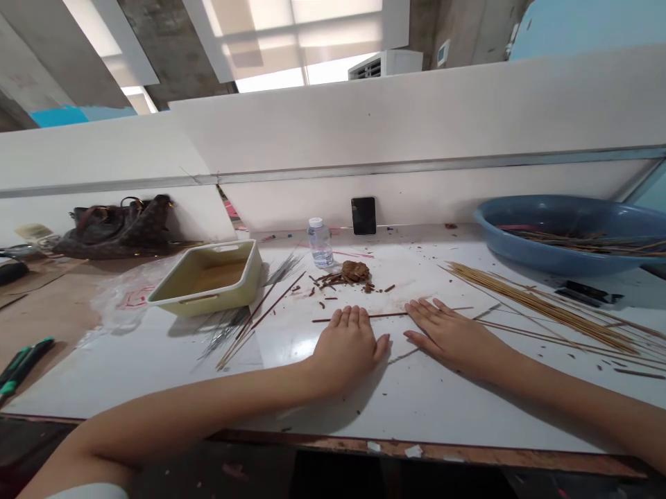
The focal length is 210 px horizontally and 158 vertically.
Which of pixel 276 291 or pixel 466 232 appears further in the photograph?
pixel 466 232

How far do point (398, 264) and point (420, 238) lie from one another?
0.196 meters

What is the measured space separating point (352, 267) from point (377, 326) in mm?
184

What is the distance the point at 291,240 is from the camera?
78.5 cm

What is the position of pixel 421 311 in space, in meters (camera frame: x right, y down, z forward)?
(0.170, 0.157, 0.408)

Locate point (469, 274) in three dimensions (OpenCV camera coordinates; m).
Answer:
(0.332, 0.082, 0.515)

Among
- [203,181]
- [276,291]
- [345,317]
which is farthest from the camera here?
[203,181]

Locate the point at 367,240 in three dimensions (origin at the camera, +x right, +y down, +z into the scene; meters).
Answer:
(0.114, -0.039, 0.714)

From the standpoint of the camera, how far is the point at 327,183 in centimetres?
64.5

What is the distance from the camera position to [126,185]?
0.725 meters

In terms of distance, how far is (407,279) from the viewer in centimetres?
51.4

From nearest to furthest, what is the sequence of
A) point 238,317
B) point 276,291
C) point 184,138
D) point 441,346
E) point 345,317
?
point 441,346 < point 345,317 < point 238,317 < point 276,291 < point 184,138

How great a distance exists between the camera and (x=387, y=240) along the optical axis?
706 mm

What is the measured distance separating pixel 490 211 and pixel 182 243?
3.793 ft

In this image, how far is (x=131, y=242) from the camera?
70.3 cm

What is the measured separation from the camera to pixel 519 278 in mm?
490

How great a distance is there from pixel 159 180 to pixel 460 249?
965 millimetres

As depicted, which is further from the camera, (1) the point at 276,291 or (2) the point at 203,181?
(2) the point at 203,181

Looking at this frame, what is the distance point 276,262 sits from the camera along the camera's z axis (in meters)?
0.658

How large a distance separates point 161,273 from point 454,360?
670 mm

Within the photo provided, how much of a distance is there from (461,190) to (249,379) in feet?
2.496

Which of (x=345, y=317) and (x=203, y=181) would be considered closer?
(x=345, y=317)

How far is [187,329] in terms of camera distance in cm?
46.2
